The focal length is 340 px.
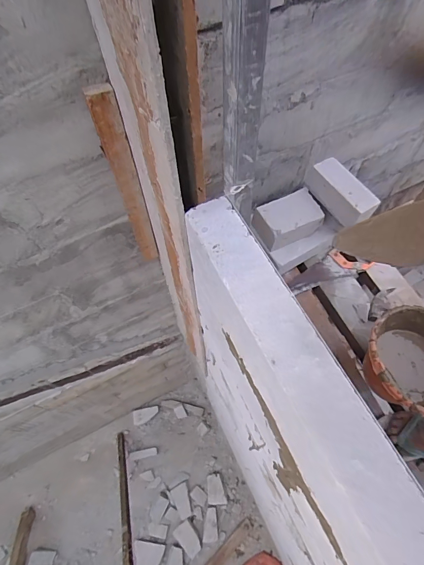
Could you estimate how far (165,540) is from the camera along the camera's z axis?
7.505ft

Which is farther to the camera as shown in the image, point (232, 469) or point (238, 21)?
point (232, 469)

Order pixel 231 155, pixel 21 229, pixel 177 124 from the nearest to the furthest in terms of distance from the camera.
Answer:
pixel 231 155 → pixel 177 124 → pixel 21 229

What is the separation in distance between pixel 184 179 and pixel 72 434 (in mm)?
2419

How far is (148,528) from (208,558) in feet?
1.451

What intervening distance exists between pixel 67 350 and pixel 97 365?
320 mm

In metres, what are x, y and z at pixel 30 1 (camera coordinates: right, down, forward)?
(-0.266, -0.412, 0.499)

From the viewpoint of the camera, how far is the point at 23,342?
4.074ft

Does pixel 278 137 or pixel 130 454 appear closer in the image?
pixel 278 137

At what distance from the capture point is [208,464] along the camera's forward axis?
253.3 centimetres

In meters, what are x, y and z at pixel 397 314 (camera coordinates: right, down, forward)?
(0.462, 0.080, 0.849)

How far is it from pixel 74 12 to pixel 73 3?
1.1cm

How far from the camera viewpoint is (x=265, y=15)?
325 mm

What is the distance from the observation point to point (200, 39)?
0.665 metres

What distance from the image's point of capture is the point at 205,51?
681mm

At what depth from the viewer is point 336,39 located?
80.6 cm

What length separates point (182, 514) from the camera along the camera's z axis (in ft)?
7.806

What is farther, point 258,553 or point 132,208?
point 258,553

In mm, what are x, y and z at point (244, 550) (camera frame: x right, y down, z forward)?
(216, 1797, 2286)

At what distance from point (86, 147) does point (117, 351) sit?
1.163 meters

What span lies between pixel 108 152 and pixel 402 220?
603mm

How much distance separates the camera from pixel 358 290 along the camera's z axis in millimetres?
1029

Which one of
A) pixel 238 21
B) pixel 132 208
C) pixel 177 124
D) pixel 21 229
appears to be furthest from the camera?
pixel 132 208
